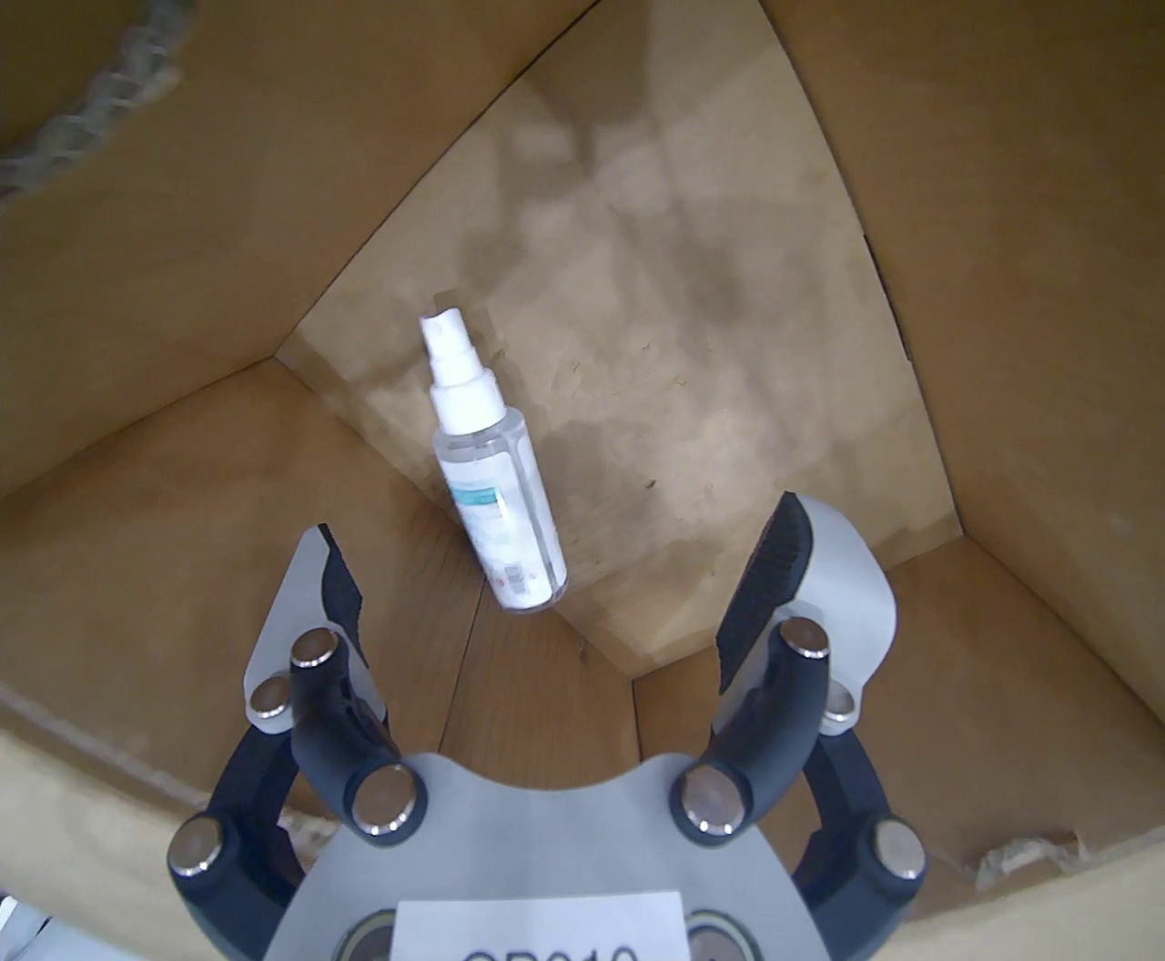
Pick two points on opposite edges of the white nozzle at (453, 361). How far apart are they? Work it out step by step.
Physical size ≈ 4.6 cm
Edges: (437, 314), (477, 430)
Apparent size = √((477 - 437)² + (430 - 314)²) = 123 px
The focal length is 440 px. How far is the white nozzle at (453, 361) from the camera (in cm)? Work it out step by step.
Depth = focal length · physical size / apparent size = 440 · 4.6 / 123 = 16.5 cm
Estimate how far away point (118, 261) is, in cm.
7.1
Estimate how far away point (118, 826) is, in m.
0.093
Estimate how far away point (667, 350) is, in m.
0.189
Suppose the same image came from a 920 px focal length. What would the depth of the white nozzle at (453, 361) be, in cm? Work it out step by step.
Depth = focal length · physical size / apparent size = 920 · 4.6 / 123 = 34.4 cm
